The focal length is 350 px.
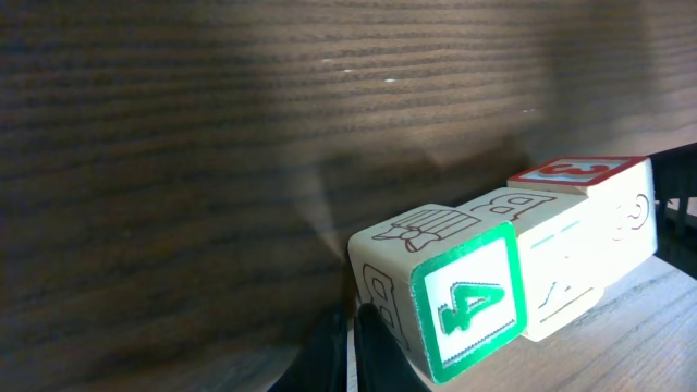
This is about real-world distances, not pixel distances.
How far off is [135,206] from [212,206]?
1.5 cm

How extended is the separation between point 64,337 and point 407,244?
0.072 metres

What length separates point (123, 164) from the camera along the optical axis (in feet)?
0.232

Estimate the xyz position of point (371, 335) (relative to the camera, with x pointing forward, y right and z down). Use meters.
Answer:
(0.073, 0.004, 0.029)

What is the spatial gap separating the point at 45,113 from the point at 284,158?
0.046m

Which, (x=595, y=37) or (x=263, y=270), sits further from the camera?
(x=595, y=37)

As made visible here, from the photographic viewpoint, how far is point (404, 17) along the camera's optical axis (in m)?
0.100

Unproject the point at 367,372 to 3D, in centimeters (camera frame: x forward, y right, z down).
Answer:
(6.2, 0.3, 3.1)

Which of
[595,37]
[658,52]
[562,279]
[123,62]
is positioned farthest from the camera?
[658,52]

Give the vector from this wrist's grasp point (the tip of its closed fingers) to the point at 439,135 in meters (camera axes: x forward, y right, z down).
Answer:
(0.014, 0.028, -0.053)

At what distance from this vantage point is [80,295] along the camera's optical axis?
6.9cm

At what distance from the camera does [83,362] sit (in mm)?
70

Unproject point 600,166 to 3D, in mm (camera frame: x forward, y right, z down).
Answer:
(110, 79, -10)

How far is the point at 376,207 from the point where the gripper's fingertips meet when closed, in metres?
0.032

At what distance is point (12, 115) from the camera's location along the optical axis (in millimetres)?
62

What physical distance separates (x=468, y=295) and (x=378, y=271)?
0.82 inches

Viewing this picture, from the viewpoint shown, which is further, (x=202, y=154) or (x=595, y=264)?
(x=595, y=264)

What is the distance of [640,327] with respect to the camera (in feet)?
0.597

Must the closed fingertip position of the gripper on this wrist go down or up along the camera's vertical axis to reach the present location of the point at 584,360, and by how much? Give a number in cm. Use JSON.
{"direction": "down", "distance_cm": 4.0}

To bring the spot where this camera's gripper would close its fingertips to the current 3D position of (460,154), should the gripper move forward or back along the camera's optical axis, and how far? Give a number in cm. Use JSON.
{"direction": "forward", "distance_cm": 1.8}

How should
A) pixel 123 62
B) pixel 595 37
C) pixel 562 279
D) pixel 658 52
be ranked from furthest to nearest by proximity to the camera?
pixel 658 52, pixel 595 37, pixel 562 279, pixel 123 62

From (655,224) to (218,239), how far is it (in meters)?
0.130

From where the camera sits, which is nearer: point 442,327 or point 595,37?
point 442,327

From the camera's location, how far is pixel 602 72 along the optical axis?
0.492 feet

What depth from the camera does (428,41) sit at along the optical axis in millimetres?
105

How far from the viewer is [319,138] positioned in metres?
0.090

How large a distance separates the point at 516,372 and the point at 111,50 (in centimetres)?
16.2
